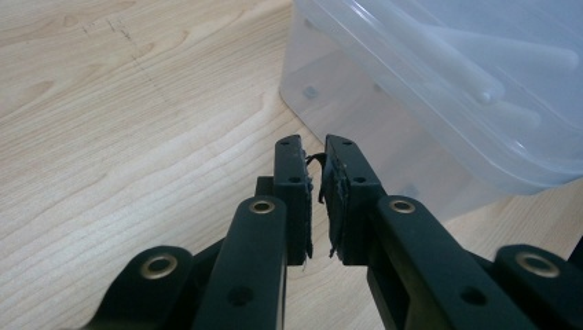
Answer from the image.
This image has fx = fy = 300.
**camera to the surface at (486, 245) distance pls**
22.7 cm

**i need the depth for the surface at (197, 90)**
24.7 cm

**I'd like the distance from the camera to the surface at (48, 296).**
16.7 cm

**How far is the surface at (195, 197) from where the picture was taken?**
20.7 cm

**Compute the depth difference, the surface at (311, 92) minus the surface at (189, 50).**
-4.4 cm

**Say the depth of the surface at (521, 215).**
24.5 cm

